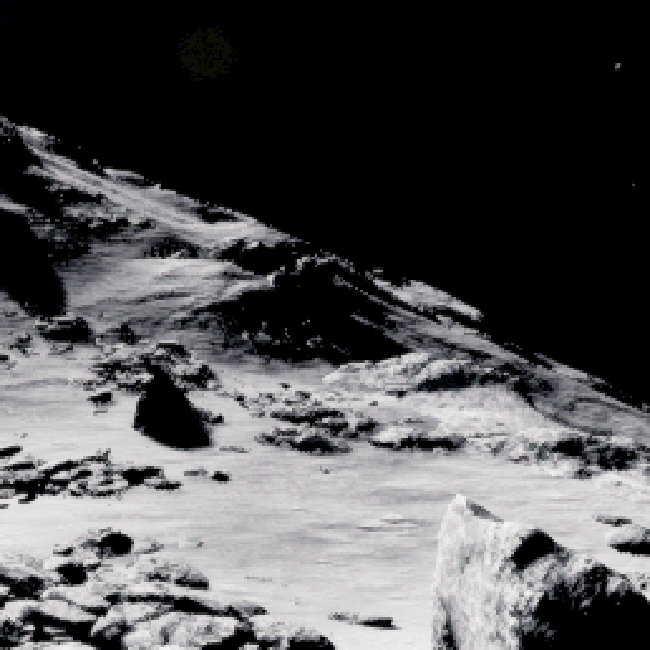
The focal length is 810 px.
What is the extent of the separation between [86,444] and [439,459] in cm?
1220

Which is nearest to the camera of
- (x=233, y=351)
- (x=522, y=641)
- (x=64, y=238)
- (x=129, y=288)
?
(x=522, y=641)

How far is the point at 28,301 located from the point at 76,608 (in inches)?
1539

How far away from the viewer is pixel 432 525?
2158cm

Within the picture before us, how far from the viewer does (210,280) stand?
51.8m

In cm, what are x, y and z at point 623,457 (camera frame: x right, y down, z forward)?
(1063, 452, 3023)

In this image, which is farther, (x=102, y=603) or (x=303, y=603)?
(x=303, y=603)

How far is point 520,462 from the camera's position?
98.5 feet

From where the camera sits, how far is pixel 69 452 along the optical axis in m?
27.4

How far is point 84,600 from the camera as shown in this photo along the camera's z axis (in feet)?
38.5

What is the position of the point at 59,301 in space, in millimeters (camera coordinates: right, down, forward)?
(-15770, -1558, 47639)

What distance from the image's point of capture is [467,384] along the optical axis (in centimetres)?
4098

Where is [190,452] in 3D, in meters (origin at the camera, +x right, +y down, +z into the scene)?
(-4.53, 4.09, 27.79)

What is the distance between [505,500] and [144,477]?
34.5 feet

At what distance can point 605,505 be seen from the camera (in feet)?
80.9

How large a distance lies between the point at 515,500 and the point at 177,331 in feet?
82.8

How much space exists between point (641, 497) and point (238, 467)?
12532 mm

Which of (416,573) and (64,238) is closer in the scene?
(416,573)

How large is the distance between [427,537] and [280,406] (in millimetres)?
13678

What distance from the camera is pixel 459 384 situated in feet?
135

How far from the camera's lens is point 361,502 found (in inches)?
914

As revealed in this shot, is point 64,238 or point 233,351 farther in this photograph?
point 64,238

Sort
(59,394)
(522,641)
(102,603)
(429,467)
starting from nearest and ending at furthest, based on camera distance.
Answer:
(522,641) → (102,603) → (429,467) → (59,394)
